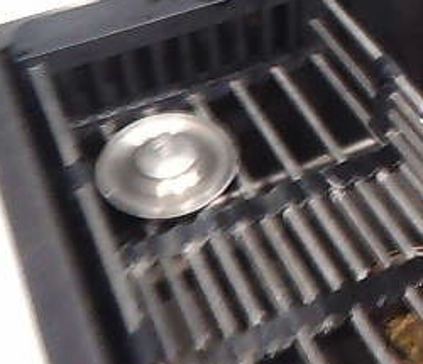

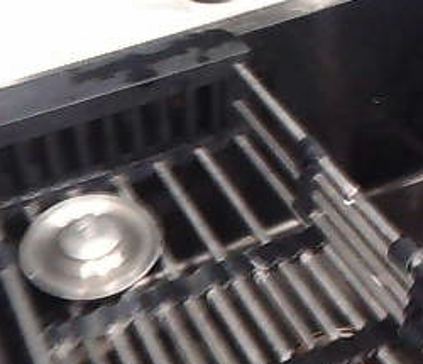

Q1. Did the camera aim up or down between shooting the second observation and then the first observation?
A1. down

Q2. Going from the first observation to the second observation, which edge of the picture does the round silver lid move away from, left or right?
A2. right

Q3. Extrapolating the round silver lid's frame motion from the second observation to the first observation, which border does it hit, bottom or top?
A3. top

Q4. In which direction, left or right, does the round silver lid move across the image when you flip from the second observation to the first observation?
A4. right

